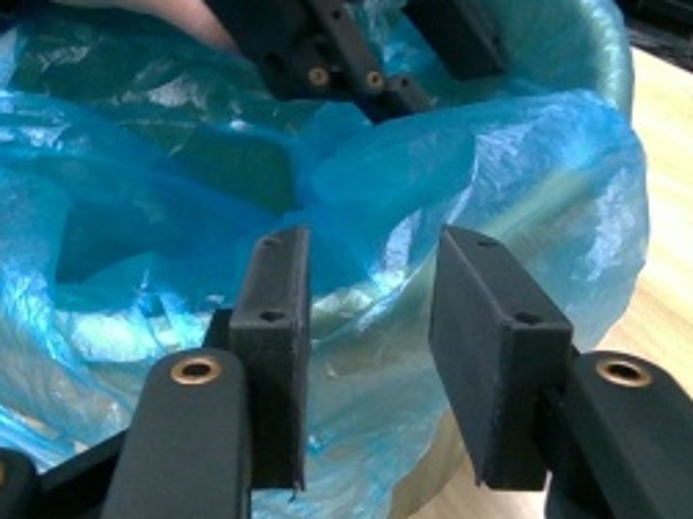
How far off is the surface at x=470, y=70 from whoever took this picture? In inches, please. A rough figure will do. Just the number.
9
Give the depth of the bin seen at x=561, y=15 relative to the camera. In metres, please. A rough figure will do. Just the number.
0.21
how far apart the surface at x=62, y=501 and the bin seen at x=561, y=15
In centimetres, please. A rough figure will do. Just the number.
21
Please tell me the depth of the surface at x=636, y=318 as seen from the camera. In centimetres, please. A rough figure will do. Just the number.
34
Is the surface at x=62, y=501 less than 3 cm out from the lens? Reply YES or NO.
NO.
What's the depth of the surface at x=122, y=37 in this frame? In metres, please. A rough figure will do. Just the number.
0.24
